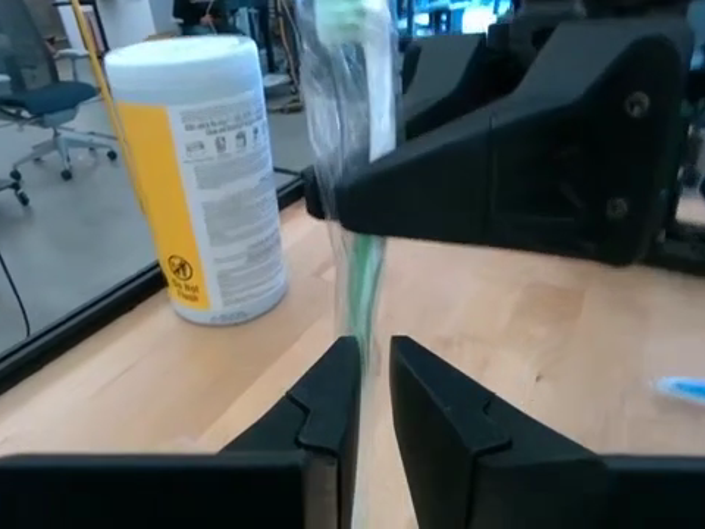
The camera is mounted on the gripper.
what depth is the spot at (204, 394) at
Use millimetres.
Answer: 334 mm
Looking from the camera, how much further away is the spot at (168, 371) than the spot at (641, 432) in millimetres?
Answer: 58 mm
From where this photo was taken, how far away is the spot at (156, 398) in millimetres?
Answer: 331 mm
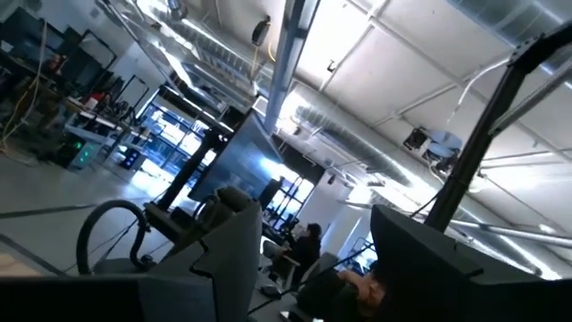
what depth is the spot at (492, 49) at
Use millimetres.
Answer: 2131 mm
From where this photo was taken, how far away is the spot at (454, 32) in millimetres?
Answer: 2193 mm
